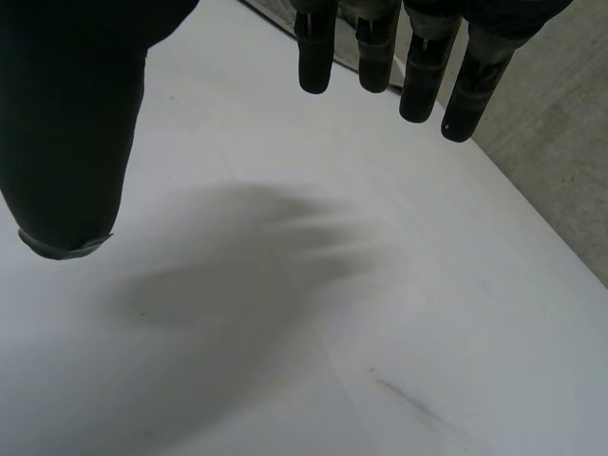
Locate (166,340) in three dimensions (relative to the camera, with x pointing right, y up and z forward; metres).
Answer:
(-0.052, -0.045, 0.145)

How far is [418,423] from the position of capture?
0.186 metres

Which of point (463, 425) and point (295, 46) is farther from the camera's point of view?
point (295, 46)

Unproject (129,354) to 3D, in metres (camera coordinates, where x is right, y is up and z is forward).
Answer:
(-0.062, -0.047, 0.135)

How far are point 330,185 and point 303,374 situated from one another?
15.2 centimetres

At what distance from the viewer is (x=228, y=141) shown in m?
0.249

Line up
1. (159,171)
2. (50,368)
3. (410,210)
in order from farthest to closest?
(410,210), (159,171), (50,368)

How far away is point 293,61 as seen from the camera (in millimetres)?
402

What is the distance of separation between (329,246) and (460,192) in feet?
0.853

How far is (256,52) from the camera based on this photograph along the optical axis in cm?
36.2

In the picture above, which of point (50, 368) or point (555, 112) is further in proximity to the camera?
point (555, 112)

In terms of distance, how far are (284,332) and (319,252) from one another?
0.065 m

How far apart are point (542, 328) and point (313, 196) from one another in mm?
241

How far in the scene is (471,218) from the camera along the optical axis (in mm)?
396

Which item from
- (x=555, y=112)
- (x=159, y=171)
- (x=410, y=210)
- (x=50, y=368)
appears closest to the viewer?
(x=50, y=368)

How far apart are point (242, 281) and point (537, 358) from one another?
248 mm

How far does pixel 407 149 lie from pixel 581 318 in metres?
0.259

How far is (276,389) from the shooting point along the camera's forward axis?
0.157m

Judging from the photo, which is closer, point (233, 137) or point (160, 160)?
point (160, 160)

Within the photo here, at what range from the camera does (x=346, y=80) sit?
1.492ft

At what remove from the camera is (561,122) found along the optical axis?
559 mm

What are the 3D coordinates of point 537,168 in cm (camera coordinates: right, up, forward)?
(37.4, 8.9, 58.7)

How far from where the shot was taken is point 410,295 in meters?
0.250
